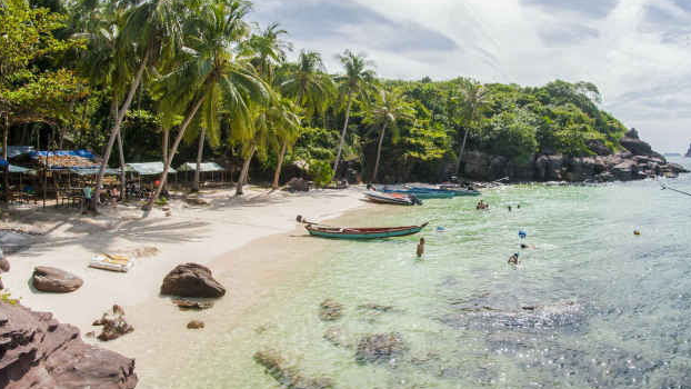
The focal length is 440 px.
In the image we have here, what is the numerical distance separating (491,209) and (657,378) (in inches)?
915

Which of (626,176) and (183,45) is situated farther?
(626,176)

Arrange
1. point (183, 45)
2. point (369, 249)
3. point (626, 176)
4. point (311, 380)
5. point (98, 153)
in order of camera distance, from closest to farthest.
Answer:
point (311, 380) → point (369, 249) → point (183, 45) → point (98, 153) → point (626, 176)

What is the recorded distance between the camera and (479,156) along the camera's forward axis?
54354 millimetres

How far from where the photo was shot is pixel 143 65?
62.9ft

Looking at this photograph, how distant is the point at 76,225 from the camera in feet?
56.8

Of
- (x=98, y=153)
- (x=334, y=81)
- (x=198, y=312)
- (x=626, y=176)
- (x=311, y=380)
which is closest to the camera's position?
(x=311, y=380)

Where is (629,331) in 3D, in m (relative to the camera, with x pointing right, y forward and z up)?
(6.85, 10.77, -3.26)

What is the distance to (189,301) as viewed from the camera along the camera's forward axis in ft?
37.1

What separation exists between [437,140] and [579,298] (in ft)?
129

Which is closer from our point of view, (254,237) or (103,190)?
(254,237)

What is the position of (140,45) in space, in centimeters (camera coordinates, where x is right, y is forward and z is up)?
(-897, 1937, 662)

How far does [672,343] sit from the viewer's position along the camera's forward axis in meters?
10.2

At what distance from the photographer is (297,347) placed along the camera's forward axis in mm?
9533

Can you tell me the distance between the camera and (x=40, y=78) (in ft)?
61.0

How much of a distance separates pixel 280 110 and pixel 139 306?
21497 mm

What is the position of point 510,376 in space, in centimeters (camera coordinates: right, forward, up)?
(318, 875, -345)

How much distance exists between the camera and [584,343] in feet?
33.2

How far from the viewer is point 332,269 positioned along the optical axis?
49.6 ft

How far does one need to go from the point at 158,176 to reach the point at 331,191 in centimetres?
1316

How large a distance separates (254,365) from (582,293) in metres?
10.0

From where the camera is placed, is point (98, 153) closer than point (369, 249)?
No

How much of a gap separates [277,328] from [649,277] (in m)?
13.0
